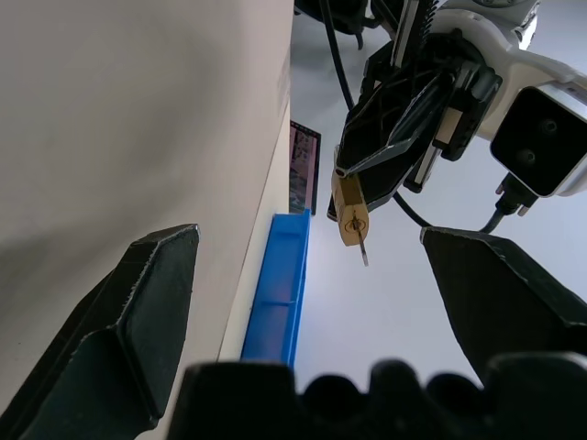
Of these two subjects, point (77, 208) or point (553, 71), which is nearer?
point (77, 208)

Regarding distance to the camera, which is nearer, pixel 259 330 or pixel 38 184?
pixel 38 184

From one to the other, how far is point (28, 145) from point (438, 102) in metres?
0.136

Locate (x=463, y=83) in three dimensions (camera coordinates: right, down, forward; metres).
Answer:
(0.070, -0.055, 0.145)

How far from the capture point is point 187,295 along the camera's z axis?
0.301 feet

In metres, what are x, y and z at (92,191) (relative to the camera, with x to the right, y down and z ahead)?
(-0.062, -0.009, 0.111)

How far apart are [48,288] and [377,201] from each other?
0.121 m

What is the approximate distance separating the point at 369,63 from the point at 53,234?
5.83 inches

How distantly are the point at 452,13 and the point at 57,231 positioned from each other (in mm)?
168

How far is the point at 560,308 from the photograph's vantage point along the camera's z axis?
0.196 ft

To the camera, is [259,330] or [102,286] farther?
[259,330]

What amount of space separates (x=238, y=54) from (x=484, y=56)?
16.6cm

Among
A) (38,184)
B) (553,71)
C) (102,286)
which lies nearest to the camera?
(102,286)

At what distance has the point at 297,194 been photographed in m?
0.829

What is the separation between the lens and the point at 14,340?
8.9 cm

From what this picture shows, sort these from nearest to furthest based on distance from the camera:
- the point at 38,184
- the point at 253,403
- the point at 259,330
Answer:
the point at 253,403 → the point at 38,184 → the point at 259,330

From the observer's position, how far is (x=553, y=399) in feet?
0.145

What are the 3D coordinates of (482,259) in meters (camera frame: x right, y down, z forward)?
(0.041, 0.008, 0.076)

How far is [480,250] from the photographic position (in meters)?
0.077

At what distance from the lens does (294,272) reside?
0.497 meters

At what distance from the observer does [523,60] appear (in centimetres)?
14.7

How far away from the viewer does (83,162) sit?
106 mm

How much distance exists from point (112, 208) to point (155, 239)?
0.053 meters
